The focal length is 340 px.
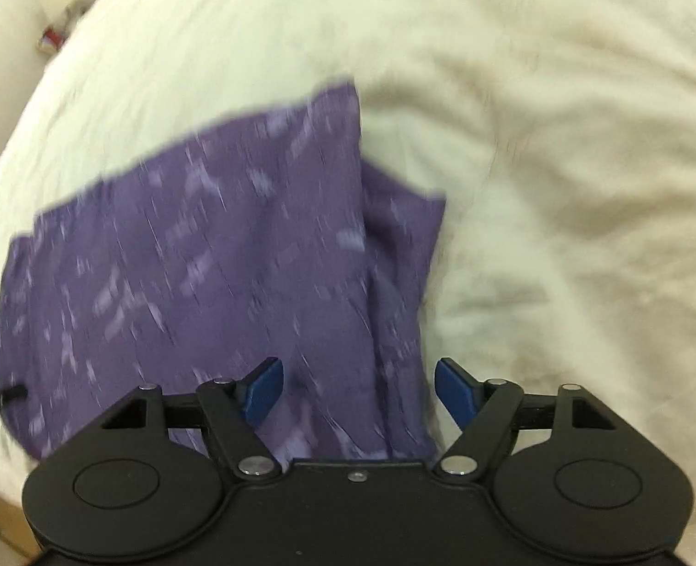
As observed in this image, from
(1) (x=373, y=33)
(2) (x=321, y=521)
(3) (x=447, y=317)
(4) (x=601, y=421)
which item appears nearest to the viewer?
(2) (x=321, y=521)

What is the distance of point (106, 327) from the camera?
20.4 cm

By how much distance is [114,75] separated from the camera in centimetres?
40.9

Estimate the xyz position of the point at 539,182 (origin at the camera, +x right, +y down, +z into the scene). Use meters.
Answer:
(0.113, -0.060, 0.174)

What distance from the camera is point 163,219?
216 mm

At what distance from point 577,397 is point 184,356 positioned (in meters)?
0.184

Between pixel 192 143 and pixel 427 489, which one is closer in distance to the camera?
pixel 427 489

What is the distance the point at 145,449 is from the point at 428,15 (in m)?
0.355

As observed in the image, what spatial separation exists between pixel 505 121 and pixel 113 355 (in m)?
0.307

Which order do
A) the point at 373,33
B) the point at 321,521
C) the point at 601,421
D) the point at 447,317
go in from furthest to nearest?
the point at 373,33 → the point at 447,317 → the point at 601,421 → the point at 321,521

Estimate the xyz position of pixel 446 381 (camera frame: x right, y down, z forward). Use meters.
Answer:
(0.036, 0.036, 0.118)

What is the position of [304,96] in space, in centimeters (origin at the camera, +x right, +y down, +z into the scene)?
(-3.7, -15.4, 25.1)

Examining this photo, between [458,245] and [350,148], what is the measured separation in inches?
3.23

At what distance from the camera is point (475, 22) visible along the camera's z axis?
0.218 m

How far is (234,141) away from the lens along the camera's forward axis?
0.215 m

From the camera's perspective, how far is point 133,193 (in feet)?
0.774

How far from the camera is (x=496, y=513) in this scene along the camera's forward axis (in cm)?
4.3

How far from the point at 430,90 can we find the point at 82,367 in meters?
0.337

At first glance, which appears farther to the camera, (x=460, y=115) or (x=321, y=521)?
(x=460, y=115)

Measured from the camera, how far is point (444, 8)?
9.25 inches

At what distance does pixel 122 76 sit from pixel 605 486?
66.5 cm

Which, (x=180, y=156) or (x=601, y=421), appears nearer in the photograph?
(x=601, y=421)

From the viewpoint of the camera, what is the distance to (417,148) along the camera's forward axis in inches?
8.56
